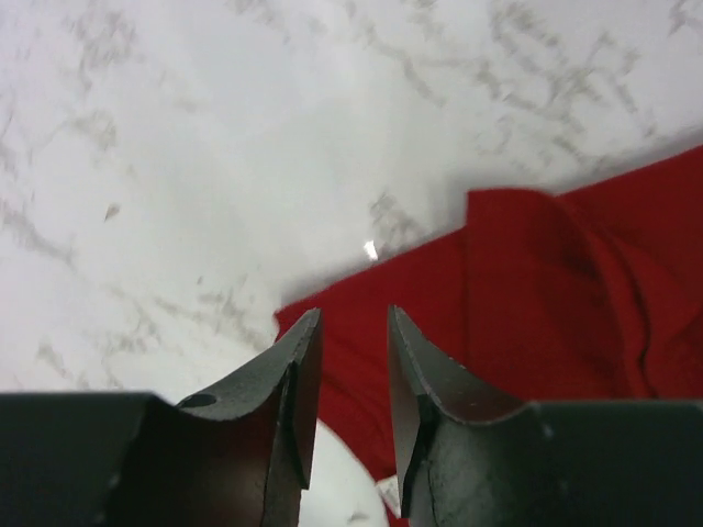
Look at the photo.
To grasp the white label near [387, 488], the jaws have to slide right.
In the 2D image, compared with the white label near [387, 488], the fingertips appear higher.
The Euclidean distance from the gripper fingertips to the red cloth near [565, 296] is 0.10 meters.
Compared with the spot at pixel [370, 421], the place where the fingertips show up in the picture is higher.
